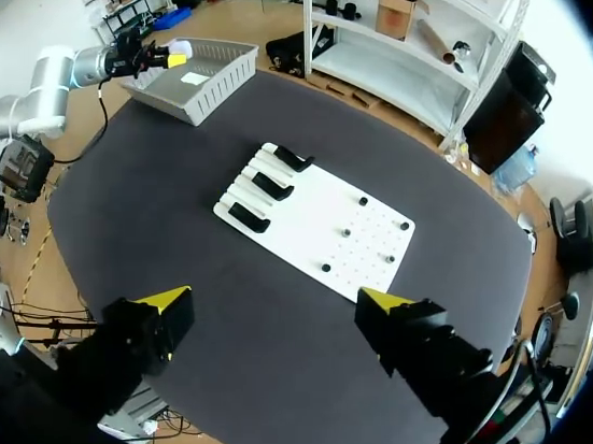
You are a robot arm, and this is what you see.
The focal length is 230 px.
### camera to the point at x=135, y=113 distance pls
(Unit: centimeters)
The camera is 44.2 cm from the point at x=135, y=113.

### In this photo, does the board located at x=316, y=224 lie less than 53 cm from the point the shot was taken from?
Yes

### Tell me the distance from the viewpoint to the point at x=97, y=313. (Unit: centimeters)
Its depth is about 28.6 cm.

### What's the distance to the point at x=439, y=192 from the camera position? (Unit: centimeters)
Somewhere near 37.0 cm.

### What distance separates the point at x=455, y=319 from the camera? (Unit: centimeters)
Looks like 29.8 cm.

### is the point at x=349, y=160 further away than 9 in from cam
Yes

